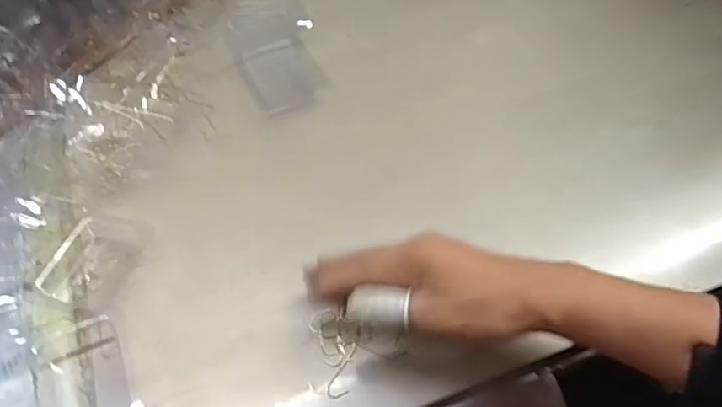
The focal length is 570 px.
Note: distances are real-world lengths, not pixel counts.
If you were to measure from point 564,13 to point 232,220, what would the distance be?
429 mm

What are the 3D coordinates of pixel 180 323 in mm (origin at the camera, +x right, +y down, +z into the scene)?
(-136, 91, 417)

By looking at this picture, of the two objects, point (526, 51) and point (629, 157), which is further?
point (526, 51)

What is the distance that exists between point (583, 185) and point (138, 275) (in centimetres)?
40.8

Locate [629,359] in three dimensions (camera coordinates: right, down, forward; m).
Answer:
(0.148, 0.087, 0.339)

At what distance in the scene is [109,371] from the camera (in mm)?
398

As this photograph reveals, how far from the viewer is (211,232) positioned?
0.466 m

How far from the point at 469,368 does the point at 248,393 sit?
15.0cm

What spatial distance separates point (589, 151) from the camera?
1.865 ft

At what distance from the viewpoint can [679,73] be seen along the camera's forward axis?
1.918ft

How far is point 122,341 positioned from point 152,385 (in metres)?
0.042

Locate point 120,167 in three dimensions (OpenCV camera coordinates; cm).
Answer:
(-22.7, -3.4, 51.2)

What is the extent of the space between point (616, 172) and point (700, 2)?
8.50 inches

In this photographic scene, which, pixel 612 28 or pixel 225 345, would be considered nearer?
pixel 225 345

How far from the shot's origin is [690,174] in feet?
1.793

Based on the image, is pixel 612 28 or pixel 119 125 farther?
pixel 612 28

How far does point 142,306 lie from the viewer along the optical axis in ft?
1.393

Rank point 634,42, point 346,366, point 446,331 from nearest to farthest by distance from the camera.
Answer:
1. point 446,331
2. point 346,366
3. point 634,42

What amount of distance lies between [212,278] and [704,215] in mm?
416

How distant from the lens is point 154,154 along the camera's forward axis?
0.522 meters

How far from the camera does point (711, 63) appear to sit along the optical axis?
58.8 cm

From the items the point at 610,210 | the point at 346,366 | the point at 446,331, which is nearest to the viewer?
the point at 446,331

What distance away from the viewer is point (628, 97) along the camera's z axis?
0.582 meters
